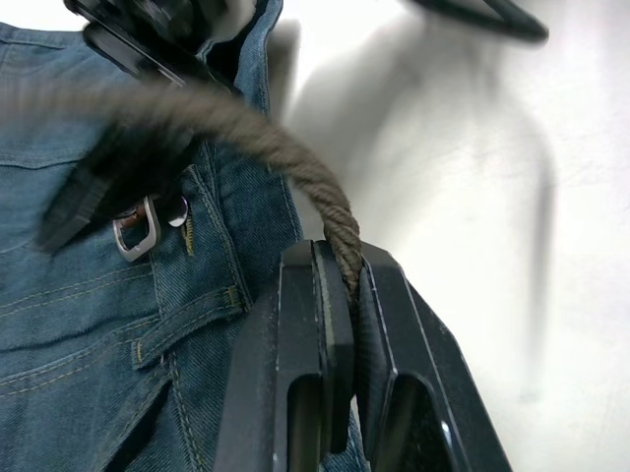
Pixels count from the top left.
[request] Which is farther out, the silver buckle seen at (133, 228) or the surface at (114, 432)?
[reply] My answer is the silver buckle seen at (133, 228).
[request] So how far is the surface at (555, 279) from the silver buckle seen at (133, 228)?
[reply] Estimated: 19.5 cm.
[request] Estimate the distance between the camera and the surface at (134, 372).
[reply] Roughly 16.4 cm from the viewpoint.
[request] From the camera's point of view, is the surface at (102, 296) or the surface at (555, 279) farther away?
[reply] I'd go with the surface at (102, 296).
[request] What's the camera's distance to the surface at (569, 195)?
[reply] Close to 15.9 cm.
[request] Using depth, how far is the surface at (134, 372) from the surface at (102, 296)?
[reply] Best guess: 4.7 cm.
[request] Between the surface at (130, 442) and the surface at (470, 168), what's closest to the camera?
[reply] The surface at (130, 442) is closer.
